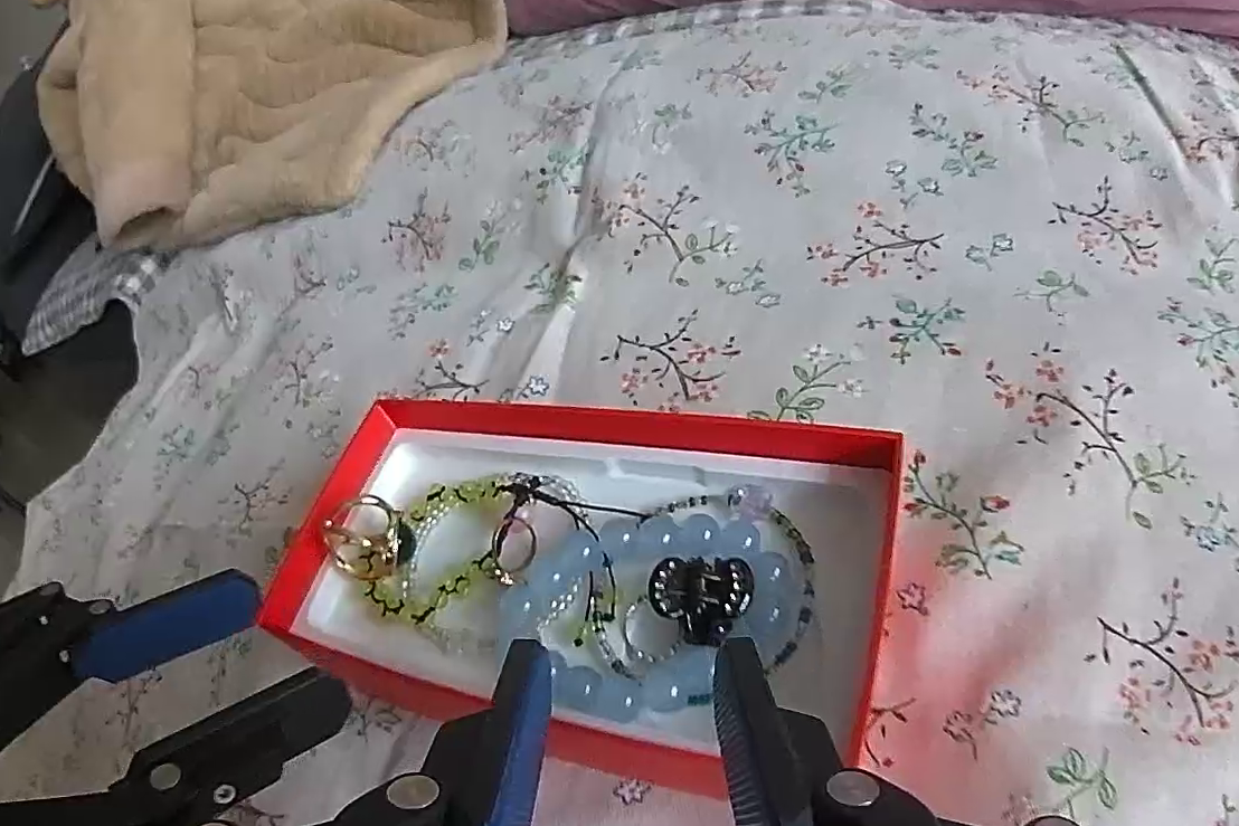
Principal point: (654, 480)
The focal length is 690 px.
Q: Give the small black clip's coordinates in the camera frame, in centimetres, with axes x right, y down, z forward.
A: (1.6, 2.5, 16.9)
